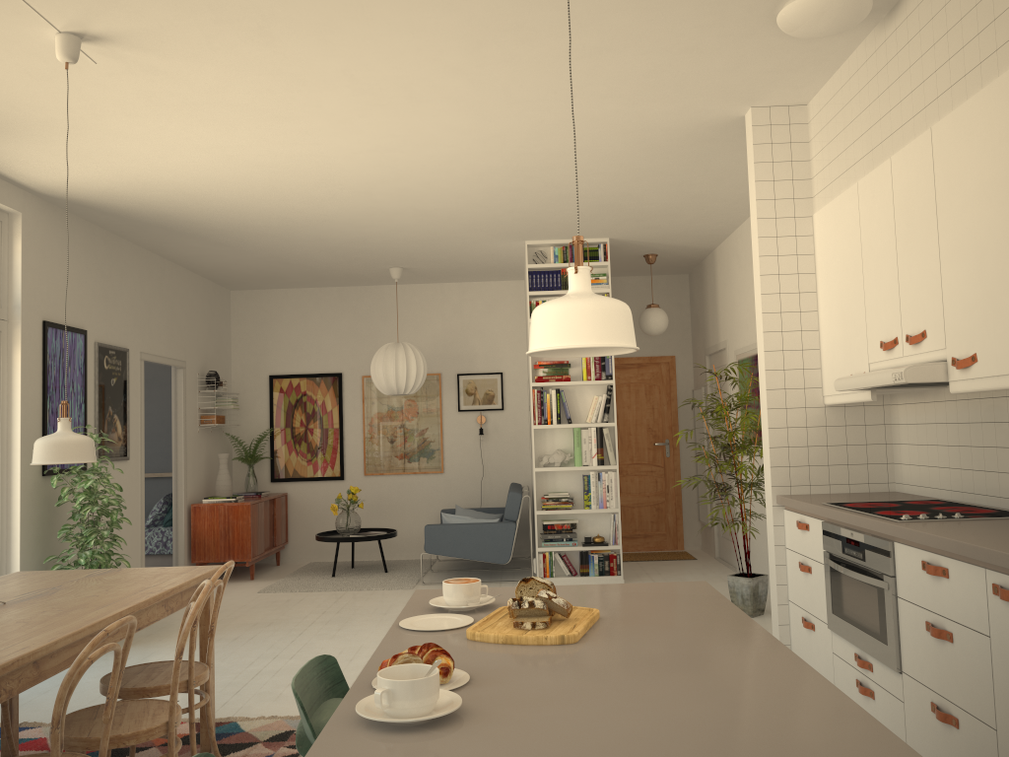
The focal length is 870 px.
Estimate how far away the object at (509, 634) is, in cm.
188.2
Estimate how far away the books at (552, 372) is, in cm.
745.9
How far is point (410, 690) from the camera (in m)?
1.287
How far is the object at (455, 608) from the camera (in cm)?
211.9
